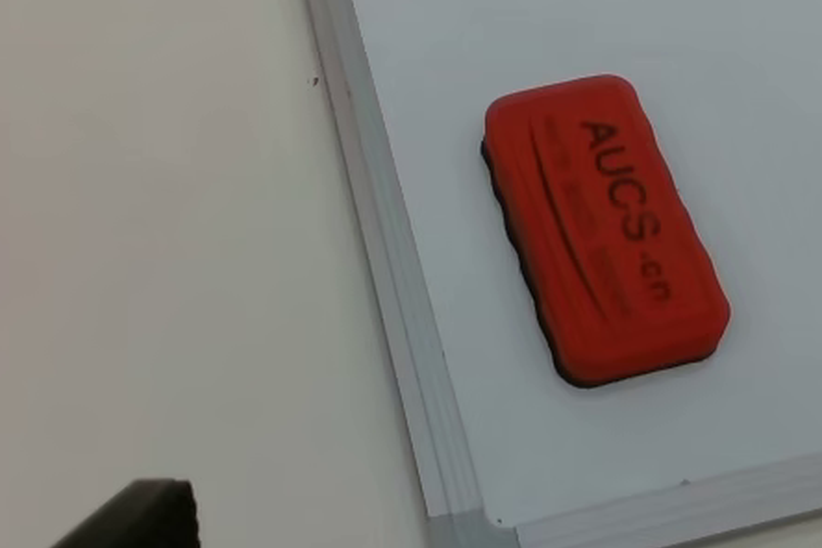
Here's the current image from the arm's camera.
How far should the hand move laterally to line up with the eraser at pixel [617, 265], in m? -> right: 0.038
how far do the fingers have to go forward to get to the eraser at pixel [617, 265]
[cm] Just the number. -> 22.5
